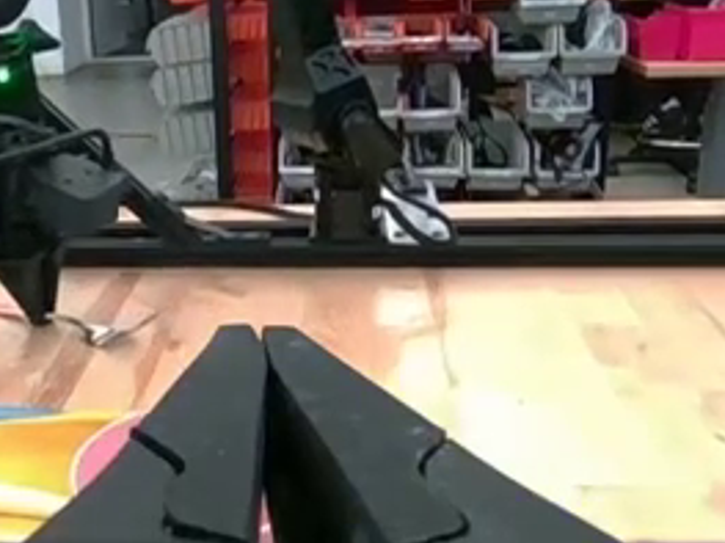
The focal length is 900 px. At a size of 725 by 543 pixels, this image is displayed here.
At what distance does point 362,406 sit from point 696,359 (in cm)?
58.4

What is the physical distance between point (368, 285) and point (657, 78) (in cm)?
188.2

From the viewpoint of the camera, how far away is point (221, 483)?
6.6cm

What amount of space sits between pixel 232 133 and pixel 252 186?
17.8 centimetres

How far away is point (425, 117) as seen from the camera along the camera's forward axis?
261.2 cm

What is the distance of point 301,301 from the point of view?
2.319 ft

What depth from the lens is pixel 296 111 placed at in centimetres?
70.8

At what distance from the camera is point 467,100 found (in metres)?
2.662

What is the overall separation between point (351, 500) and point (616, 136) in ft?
10.592

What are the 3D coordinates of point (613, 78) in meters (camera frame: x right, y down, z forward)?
(0.670, -0.538, 2.631)

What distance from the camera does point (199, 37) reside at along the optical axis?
286.2 cm

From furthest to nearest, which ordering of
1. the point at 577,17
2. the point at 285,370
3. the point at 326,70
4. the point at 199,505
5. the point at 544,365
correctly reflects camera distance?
1. the point at 577,17
2. the point at 326,70
3. the point at 544,365
4. the point at 285,370
5. the point at 199,505

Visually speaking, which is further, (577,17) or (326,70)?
(577,17)

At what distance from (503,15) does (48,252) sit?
214.1 cm

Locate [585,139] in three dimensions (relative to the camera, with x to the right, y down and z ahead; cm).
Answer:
(59.9, -37.4, 265.2)

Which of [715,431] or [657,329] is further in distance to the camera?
[657,329]

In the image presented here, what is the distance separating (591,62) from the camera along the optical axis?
2496 mm

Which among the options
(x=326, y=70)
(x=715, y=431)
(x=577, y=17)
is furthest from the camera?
(x=577, y=17)

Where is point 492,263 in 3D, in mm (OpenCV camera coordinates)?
(102, -8, 786)

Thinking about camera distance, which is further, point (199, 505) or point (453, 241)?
point (453, 241)

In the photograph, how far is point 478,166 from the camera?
8.874 feet

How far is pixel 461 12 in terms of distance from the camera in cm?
256.1

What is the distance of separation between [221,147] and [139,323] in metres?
2.214
